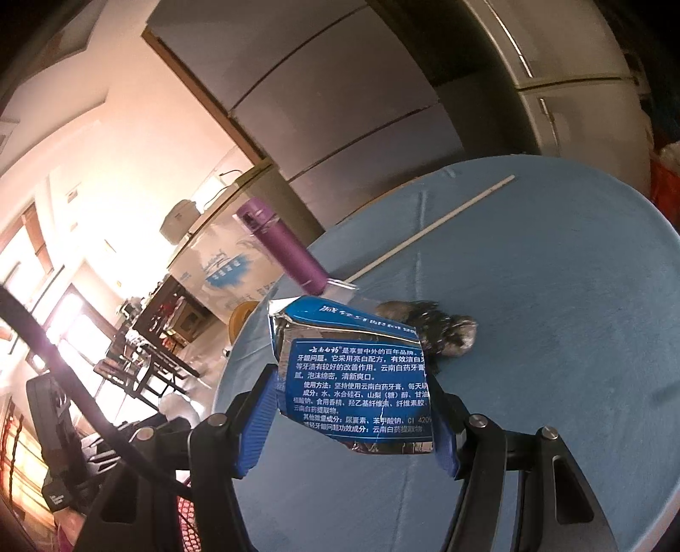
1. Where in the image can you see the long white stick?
x=428, y=230
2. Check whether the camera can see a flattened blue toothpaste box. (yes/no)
yes
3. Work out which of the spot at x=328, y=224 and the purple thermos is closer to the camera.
That's the purple thermos.
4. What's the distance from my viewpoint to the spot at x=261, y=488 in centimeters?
The camera is 26.2 cm from the spot at x=261, y=488.
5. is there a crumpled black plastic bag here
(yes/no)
yes
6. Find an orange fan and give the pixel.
I don't see any orange fan in this image.
